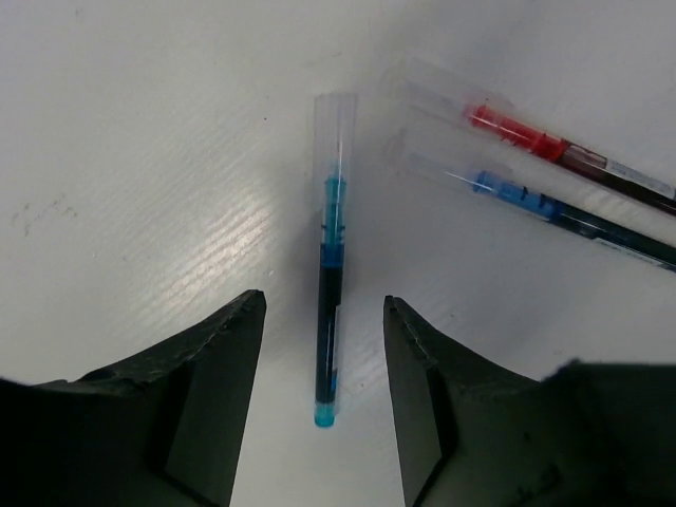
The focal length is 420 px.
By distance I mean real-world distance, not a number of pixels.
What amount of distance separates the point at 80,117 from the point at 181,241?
0.061 meters

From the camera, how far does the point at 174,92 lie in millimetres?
159

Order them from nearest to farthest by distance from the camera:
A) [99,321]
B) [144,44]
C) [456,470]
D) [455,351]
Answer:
[456,470]
[455,351]
[144,44]
[99,321]

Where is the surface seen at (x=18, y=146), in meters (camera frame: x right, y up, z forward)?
(-0.129, 0.045, 0.166)

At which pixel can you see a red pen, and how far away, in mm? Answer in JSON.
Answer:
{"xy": [550, 148], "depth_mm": 153}

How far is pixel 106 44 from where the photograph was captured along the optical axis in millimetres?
156

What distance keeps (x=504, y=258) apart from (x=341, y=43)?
0.106 meters

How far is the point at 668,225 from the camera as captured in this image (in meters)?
0.165

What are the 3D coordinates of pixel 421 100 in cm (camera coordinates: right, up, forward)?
(3.2, 5.9, 15.7)

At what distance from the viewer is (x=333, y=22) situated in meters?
0.151

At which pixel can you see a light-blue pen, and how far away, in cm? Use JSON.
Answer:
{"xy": [330, 306], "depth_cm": 17.4}

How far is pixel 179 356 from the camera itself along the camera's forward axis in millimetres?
87

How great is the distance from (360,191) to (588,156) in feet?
0.286

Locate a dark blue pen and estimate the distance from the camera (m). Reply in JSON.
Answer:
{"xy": [550, 212], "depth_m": 0.159}

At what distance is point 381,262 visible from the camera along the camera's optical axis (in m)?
0.173

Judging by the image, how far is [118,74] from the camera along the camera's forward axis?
6.22 inches

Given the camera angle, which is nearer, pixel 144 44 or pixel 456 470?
pixel 456 470

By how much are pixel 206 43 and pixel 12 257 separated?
0.124m

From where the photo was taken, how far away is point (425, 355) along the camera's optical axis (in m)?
0.089
